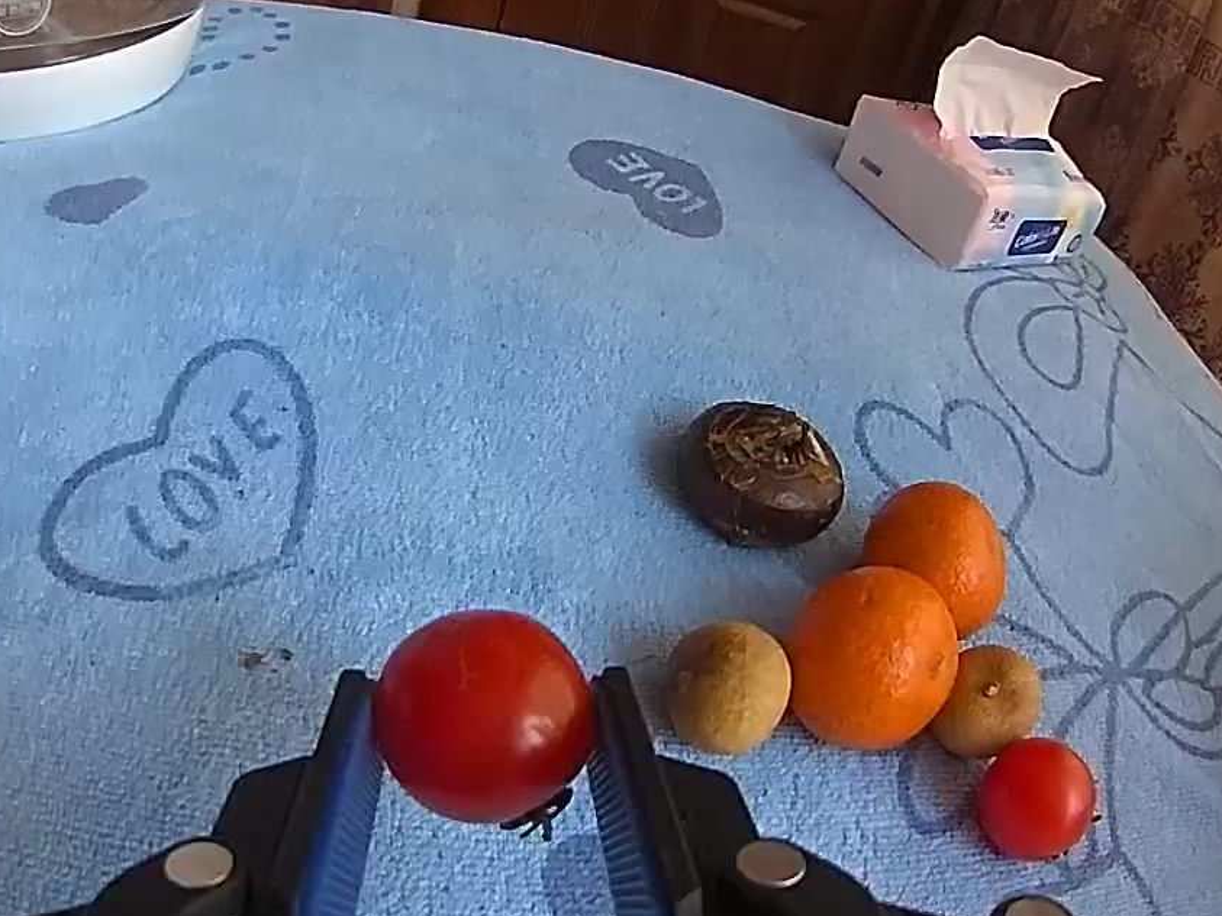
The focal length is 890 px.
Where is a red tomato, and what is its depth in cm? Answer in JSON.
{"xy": [483, 718], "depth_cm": 10.7}
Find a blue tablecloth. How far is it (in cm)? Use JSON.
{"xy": [60, 410], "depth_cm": 19.8}
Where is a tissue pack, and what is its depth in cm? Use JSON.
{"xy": [966, 178], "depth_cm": 34.0}
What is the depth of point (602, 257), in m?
0.293
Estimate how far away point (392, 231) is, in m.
0.280
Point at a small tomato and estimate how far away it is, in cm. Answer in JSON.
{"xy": [1034, 797], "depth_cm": 14.9}
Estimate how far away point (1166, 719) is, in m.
0.194
